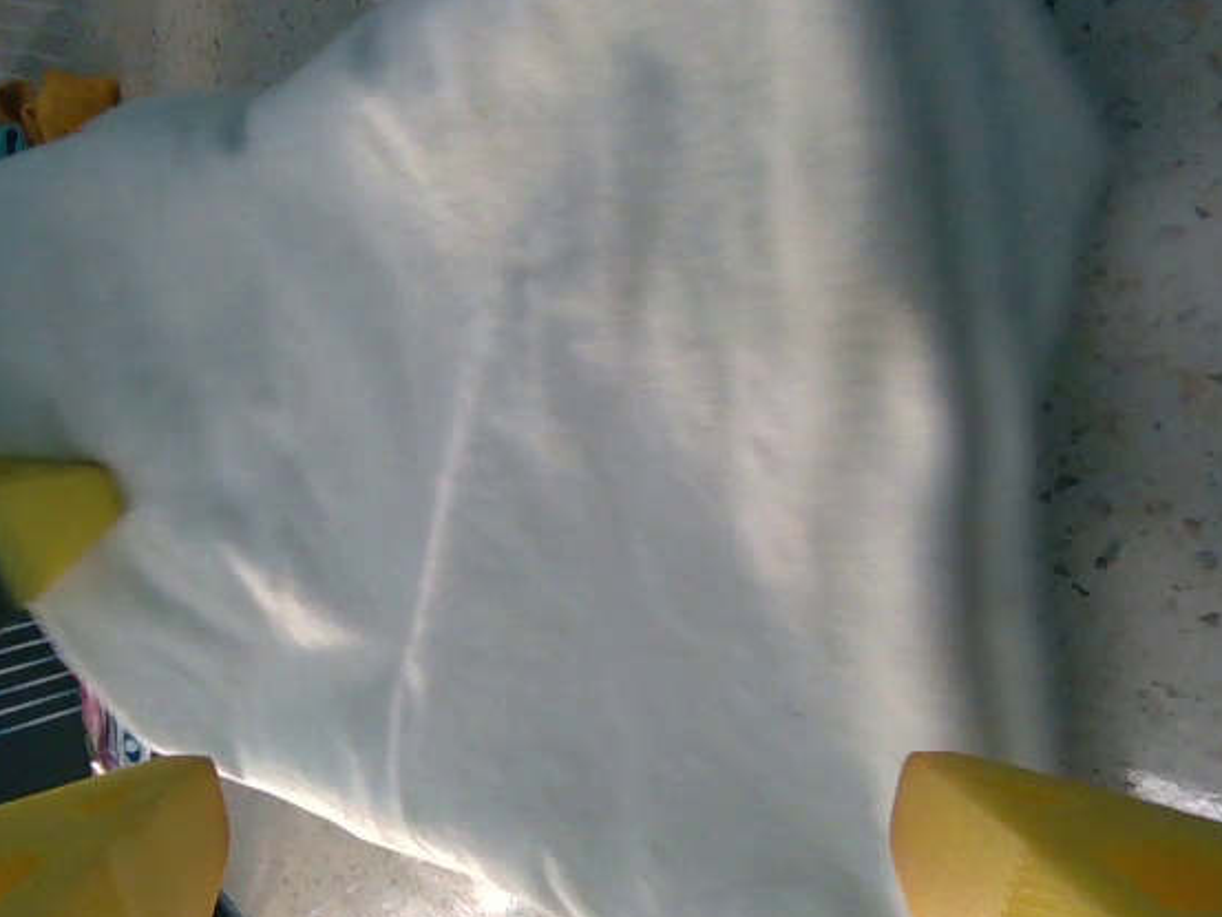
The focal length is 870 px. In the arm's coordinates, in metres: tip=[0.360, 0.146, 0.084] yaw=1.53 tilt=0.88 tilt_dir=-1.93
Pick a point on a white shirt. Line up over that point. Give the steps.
White shirt: pixel (542, 447)
Spot straight below the gripper: (869, 639)
Gap right in the picture ≈ -0.065 m
Gap up in the picture ≈ 0.023 m
Picture right, in the arm's axes = (cos(yaw), sin(yaw)) = (cos(1.53), sin(1.53)) = (0.041, 0.999)
Picture up, in the arm's axes = (-sin(yaw), cos(yaw)) = (-0.999, 0.041)
Move = gap right × picture right + gap up × picture up = -0.065 × (0.041, 0.999) + 0.023 × (-0.999, 0.041) = (-0.026, -0.064) m
Target = tip + move = (0.360, 0.146) + (-0.026, -0.064) = (0.334, 0.082) m
Distance to move = √((-0.026)² + (-0.064)²) = 0.069 m
Lined up before the move (within 0.02 m)? 0.069 ≥ 0.02, so no
